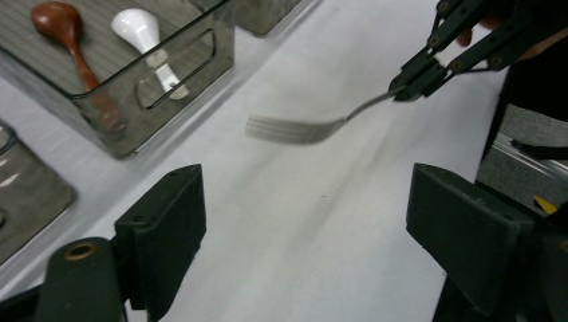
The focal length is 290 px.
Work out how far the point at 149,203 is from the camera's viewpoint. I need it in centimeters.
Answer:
around 7.5 cm
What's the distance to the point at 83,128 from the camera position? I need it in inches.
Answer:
around 8.2 in
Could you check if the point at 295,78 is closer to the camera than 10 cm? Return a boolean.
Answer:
false
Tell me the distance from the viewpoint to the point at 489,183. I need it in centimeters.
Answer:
around 109.9 cm
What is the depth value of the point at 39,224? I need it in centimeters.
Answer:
around 19.3 cm
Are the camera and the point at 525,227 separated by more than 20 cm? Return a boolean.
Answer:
false
